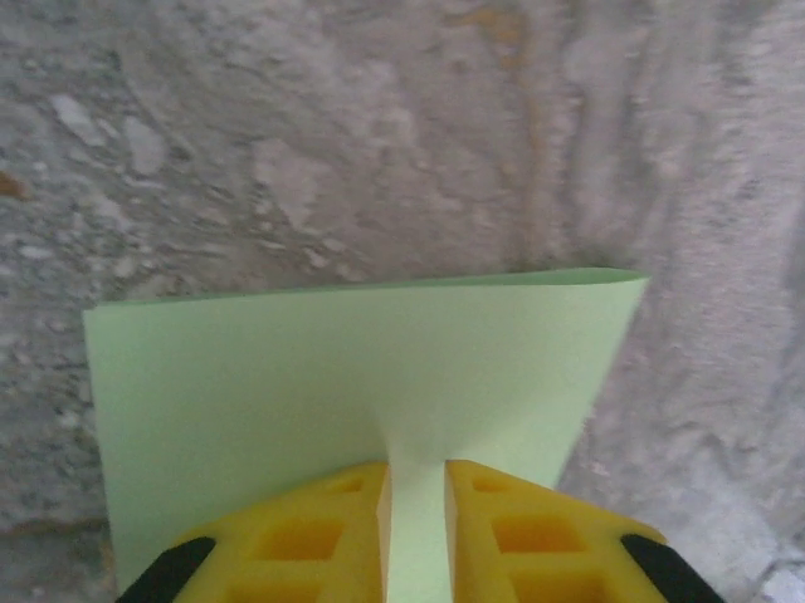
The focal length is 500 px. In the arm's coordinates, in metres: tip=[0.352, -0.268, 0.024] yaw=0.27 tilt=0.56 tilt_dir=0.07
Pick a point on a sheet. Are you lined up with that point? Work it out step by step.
Sheet: pixel (352, 378)
Spot straight below the gripper: (404, 473)
Offset right in the image ~ -0.009 m
Offset up in the image ~ 0.028 m
Image right, in the arm's axes = (cos(yaw), sin(yaw)) = (cos(0.27), sin(0.27)) = (0.964, 0.267)
Image up, in the arm's axes = (-sin(yaw), cos(yaw)) = (-0.267, 0.964)
Move = offset right * image right + offset up * image up = -0.009 * (0.964, 0.267) + 0.028 * (-0.267, 0.964) = (-0.016, 0.025) m
Target = tip + move = (0.352, -0.268) + (-0.016, 0.025) = (0.336, -0.243) m
Length of the move = sqrt((-0.016)**2 + 0.025**2) = 0.030 m
Lined up (within 0.02 m)? 0.030 >= 0.02, so no
